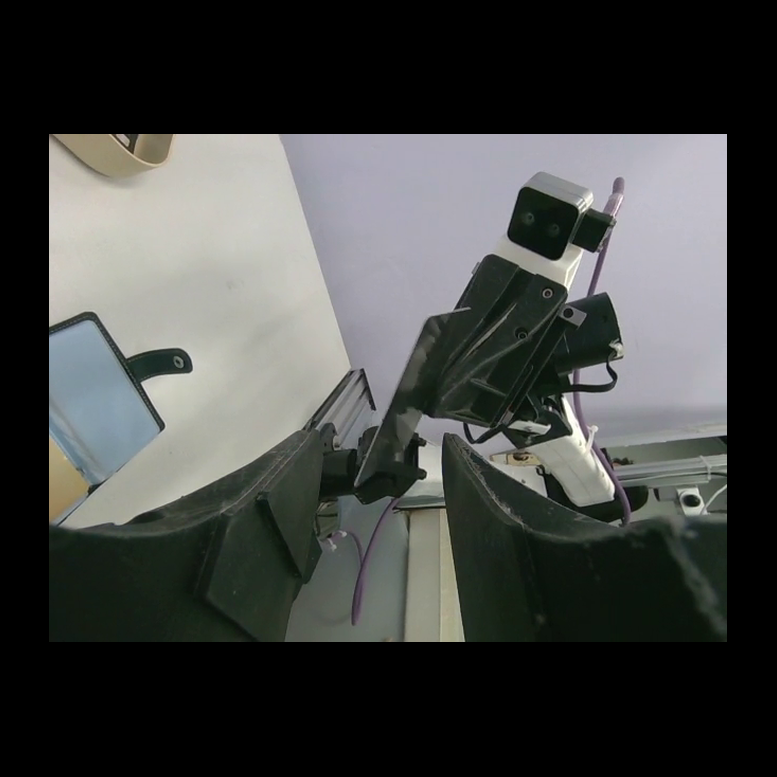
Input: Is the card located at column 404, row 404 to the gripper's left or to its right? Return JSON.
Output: {"estimate": "right"}
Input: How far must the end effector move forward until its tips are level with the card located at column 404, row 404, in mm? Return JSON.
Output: {"estimate_mm": 49}
